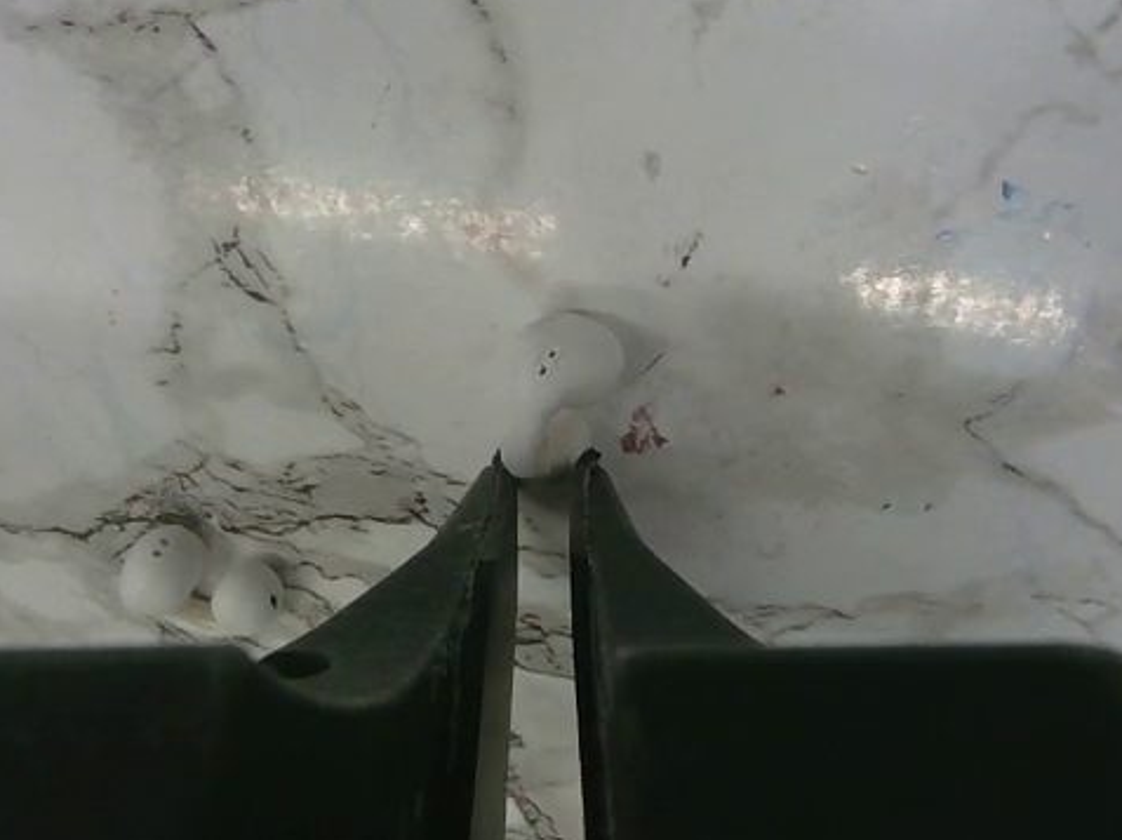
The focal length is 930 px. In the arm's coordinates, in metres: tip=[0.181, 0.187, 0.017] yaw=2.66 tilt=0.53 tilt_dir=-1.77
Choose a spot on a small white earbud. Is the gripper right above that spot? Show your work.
Small white earbud: at (163, 570)
Spot straight below the gripper: (554, 473)
Error right in the picture ~ -0.067 m
Error up in the picture ~ -0.018 m
Picture right, in the arm's axes = (cos(yaw), sin(yaw)) = (cos(2.66), sin(2.66)) = (-0.886, 0.463)
Picture up, in the arm's axes = (-sin(yaw), cos(yaw)) = (-0.463, -0.886)
Move = error right * picture right + error up * picture up = -0.067 * (-0.886, 0.463) + (-0.018) * (-0.463, -0.886) = (0.068, -0.015) m
Goal = tip + move = (0.181, 0.187) + (0.068, -0.015) = (0.249, 0.172) m
Distance to move = sqrt(0.068**2 + (-0.015)**2) = 0.070 m
Lined up (within 0.02 m)? 0.070 >= 0.02, so no
